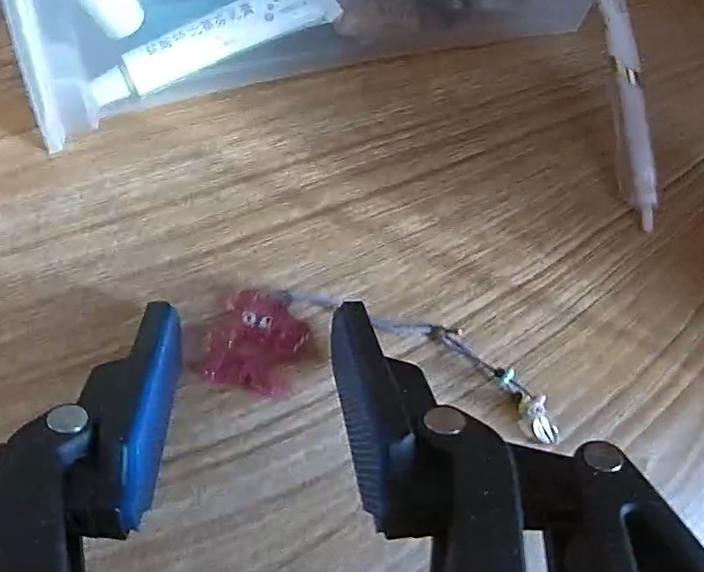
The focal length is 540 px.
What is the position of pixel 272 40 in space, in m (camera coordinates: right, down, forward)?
(-0.024, -0.077, 0.157)

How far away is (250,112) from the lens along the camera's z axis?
168 millimetres

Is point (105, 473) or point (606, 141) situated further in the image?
point (606, 141)

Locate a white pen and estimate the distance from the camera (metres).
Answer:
(613,31), 0.155 metres

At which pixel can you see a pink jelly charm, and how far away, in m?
[255,353], 0.131 m

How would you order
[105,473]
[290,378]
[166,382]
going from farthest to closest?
[290,378] > [166,382] > [105,473]

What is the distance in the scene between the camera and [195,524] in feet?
0.36

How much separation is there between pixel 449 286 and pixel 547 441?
0.05m

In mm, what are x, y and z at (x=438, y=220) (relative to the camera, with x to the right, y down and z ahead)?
(27, -19, 163)

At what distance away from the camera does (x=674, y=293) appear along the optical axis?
6.73 inches

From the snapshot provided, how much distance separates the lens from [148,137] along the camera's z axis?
0.506 feet

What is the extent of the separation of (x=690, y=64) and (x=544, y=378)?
0.24 meters

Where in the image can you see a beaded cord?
(484, 368)

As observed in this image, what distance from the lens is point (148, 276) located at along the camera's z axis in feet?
0.44

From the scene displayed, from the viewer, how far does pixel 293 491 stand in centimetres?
11.8

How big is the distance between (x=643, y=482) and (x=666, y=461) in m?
0.09

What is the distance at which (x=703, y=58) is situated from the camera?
270 millimetres

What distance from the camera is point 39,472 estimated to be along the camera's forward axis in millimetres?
63

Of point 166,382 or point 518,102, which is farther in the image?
point 518,102

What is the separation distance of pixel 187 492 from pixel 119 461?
46 mm
